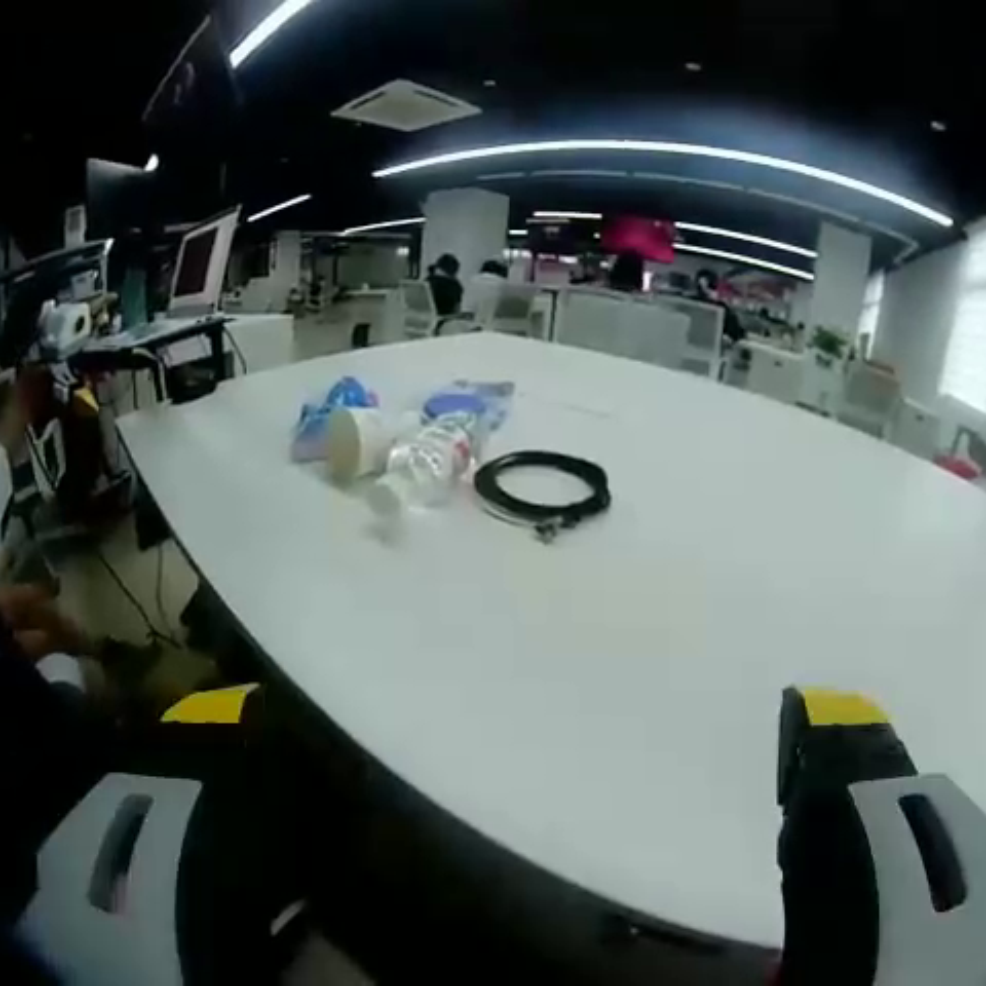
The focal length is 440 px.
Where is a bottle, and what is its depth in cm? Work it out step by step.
Position in the image: (428, 463)
Opposite edges: (395, 444), (455, 484)
Size in pixels = √((455 - 395)² + (484 - 444)²) = 72 px
True size ≈ 6.3 cm
Distance from the camera = focal length · true size / size in pixels = 440 · 6.3 / 72 = 38.5 cm
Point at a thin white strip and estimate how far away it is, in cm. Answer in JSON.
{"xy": [539, 144], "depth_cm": 326.3}
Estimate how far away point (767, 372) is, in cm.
270.1
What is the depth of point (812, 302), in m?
4.166
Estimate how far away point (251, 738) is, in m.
0.071
